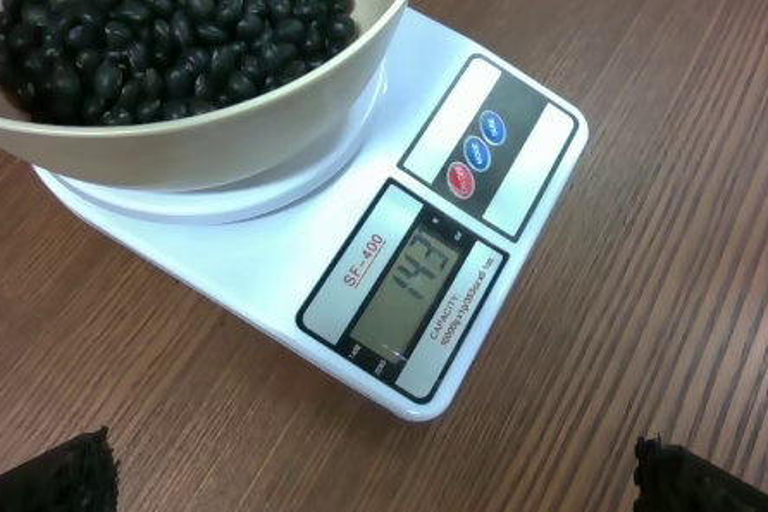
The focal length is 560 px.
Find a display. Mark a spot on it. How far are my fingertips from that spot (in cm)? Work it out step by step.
Where the fingertips would meet: pixel (384, 468), depth ~ 9.5 cm
Display: pixel (390, 321), depth ~ 20.3 cm
Ahead = object depth - fingertip depth = 20.3 - 9.5 = 10.8 cm
Right of the fingertips ~ 0.1 cm
Down from the fingertips ~ -1.5 cm
Straight-line distance = sqrt(ahead**2 + right**2 + down**2) = sqrt(10.8**2 + 0.1**2 + (-1.5)**2) = 10.9 cm
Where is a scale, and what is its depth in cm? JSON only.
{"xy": [362, 249], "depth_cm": 20.8}
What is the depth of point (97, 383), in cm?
20.6
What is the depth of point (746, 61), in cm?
28.4
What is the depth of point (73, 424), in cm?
20.0
